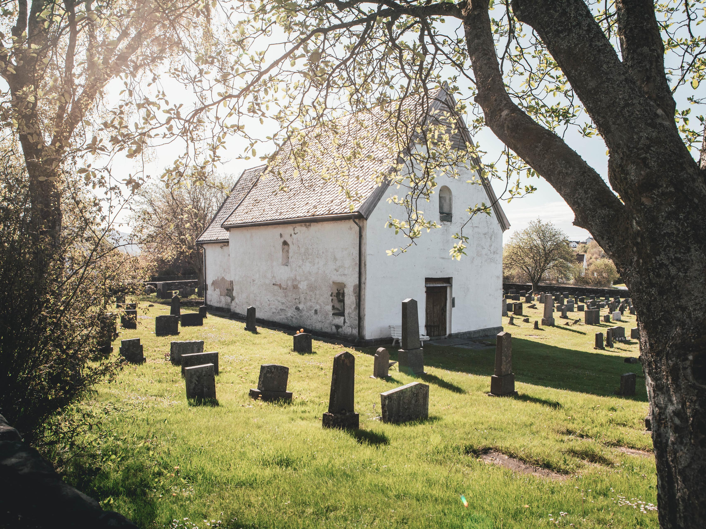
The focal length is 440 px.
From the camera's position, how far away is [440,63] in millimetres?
6621

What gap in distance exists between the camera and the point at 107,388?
25.5ft

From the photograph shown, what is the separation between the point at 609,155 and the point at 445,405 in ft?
20.9

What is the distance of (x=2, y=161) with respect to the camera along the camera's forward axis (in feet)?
16.7

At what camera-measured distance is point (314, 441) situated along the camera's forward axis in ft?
19.0

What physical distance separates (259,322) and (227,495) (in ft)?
53.3

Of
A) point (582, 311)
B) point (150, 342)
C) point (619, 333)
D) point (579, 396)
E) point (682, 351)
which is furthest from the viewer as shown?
point (582, 311)

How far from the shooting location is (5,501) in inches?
71.6

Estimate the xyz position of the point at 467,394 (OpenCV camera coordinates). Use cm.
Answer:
(244, 278, 949)

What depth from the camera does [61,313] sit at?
456 centimetres

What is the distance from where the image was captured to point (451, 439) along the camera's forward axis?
20.2ft

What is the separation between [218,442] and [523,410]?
5.53 m

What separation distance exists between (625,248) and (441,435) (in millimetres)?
4318

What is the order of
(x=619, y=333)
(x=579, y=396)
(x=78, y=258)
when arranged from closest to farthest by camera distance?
(x=78, y=258) < (x=579, y=396) < (x=619, y=333)

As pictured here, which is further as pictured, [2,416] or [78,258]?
[78,258]

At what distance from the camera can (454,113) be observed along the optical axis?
6.83 m

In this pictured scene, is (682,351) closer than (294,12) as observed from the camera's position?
Yes

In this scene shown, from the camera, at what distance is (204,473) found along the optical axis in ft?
15.0

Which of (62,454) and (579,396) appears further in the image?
(579,396)

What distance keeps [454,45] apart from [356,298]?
32.3 ft

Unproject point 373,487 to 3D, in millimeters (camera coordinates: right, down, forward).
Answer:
(204, 2260, 4466)

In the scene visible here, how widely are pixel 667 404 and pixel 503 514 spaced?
6.94 ft

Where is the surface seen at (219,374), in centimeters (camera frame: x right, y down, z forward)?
(-299, 246, 979)
